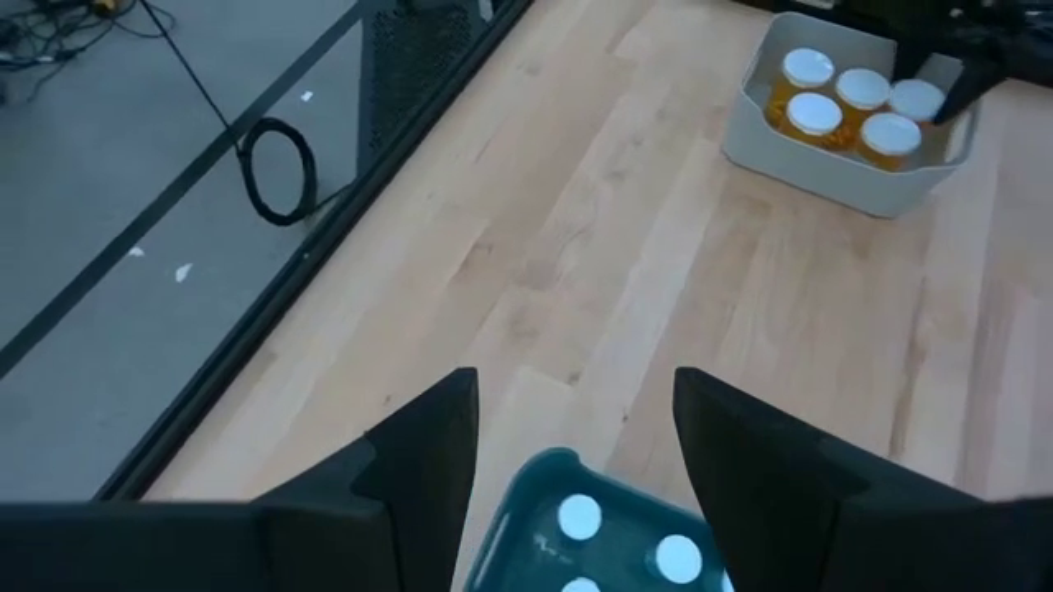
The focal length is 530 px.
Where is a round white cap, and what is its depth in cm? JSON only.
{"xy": [579, 517], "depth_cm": 32.6}
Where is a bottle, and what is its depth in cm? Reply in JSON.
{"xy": [890, 138], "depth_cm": 45.5}
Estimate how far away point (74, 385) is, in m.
1.31
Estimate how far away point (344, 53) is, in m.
1.86
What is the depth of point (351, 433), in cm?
41.4
